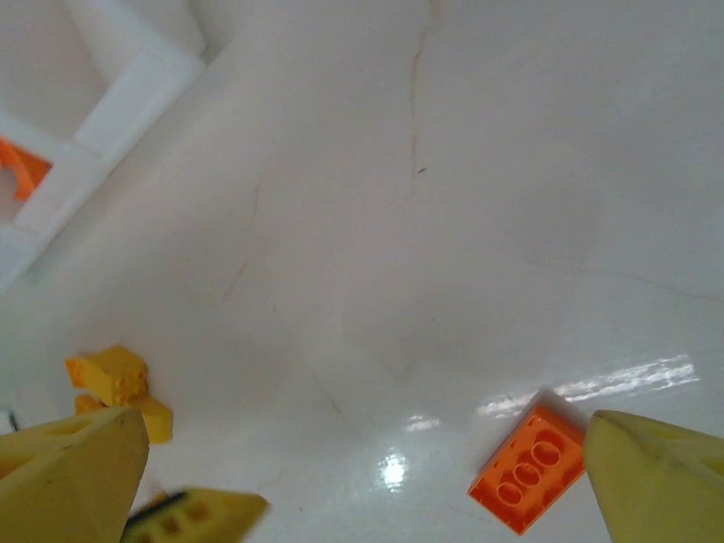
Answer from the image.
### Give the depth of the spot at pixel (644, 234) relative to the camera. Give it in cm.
About 18cm from the camera.

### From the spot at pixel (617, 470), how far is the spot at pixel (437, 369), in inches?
Close to 6in.

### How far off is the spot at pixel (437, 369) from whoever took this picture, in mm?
238mm, roughly.

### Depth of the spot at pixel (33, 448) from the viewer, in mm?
It's roughly 72mm from the lens.

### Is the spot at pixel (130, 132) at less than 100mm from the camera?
No

